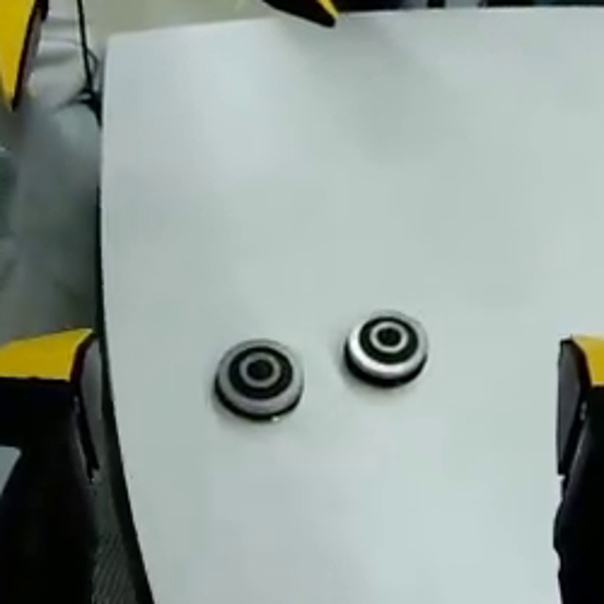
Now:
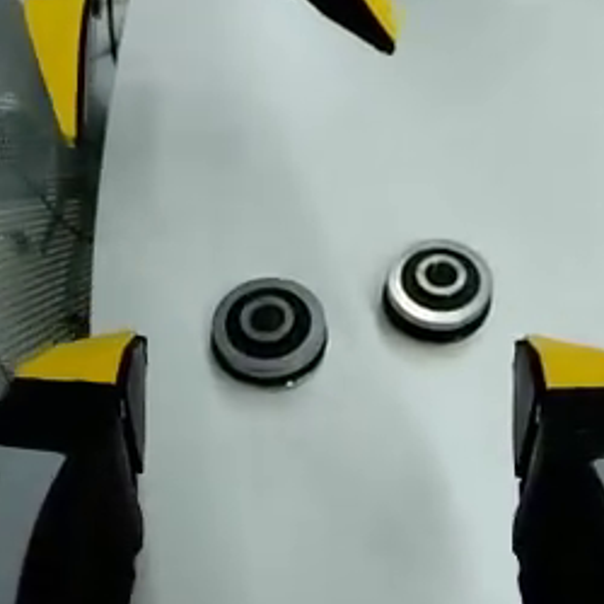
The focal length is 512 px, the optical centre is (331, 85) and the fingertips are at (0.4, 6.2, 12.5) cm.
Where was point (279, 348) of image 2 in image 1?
[269, 392]
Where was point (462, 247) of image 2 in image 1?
[405, 316]
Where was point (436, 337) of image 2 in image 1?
[386, 383]
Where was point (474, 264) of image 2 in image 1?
[414, 329]
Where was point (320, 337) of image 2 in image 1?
[299, 383]
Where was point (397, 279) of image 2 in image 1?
[355, 339]
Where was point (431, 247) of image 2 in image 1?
[381, 316]
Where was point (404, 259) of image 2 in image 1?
[360, 325]
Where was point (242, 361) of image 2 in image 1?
[239, 400]
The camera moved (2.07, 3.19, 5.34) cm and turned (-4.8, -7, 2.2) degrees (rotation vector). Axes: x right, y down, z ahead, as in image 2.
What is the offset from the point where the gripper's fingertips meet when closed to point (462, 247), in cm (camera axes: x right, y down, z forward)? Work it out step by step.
Same point in image 1: (405, 316)
Lens distortion: too large to triangulate
Estimated depth: about 19.7 cm
Right of the camera: about 5.4 cm
Down from the camera: about 6.6 cm
From the fingertips = (right, down, depth) - fingertips = (5.4, 6.6, 19.7) - (0.4, 6.2, 12.5) = (5.0, 0.4, 7.2) cm
Between the fingers? no
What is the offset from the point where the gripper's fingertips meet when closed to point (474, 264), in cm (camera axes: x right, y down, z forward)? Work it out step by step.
Same point in image 1: (414, 329)
Lens distortion: too large to triangulate
Estimated depth: about 18.8 cm
Right of the camera: about 5.7 cm
Down from the camera: about 7.1 cm
From the fingertips = (right, down, depth) - fingertips = (5.7, 7.1, 18.8) - (0.4, 6.2, 12.5) = (5.3, 0.9, 6.3) cm
Between the fingers? no
